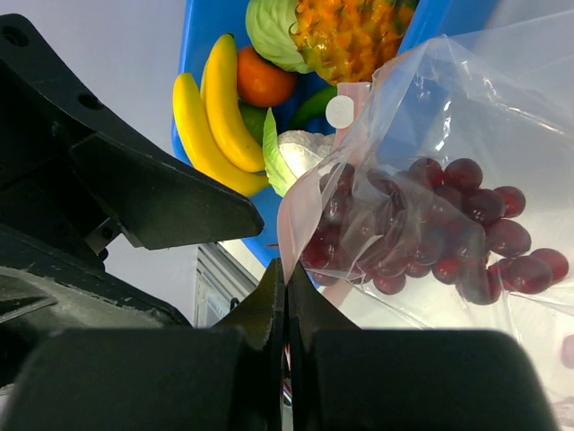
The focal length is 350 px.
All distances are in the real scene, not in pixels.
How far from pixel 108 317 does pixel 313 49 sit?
26.6 cm

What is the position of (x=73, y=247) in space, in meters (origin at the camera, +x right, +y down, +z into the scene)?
(-0.091, 0.012, 0.145)

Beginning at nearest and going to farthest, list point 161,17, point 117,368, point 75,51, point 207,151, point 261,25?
point 117,368 < point 261,25 < point 207,151 < point 75,51 < point 161,17

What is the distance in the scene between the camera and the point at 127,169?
0.13 m

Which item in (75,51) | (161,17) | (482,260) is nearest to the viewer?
(482,260)

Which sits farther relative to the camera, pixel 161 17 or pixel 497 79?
pixel 161 17

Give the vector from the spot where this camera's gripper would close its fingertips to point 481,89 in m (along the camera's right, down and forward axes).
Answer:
(0.137, -0.112, 0.098)

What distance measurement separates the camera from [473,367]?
3.2 cm

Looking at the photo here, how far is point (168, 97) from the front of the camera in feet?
1.88

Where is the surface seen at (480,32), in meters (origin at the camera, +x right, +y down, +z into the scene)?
(0.138, -0.136, 0.252)

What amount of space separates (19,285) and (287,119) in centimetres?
40.4

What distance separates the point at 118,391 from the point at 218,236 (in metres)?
0.11

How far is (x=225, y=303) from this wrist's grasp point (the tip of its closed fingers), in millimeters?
604

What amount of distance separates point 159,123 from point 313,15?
38.8cm

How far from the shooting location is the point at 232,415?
35mm

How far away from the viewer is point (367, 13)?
0.26 metres

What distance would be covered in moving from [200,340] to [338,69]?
30.0 cm

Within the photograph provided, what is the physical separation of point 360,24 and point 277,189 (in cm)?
16.8

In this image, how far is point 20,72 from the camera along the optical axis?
0.12 metres

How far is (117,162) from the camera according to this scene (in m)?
0.13

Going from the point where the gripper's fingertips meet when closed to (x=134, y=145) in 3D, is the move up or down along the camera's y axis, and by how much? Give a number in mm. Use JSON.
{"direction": "up", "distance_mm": 46}

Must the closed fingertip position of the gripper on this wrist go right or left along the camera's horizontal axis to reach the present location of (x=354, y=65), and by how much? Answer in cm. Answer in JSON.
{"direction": "right", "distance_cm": 5.5}

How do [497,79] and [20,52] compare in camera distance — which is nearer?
[20,52]

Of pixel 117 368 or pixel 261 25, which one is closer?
pixel 117 368

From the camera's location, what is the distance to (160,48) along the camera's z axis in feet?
1.74

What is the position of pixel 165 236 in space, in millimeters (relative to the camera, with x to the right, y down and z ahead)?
(-54, 7, 152)

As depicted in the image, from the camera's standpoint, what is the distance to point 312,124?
438 mm
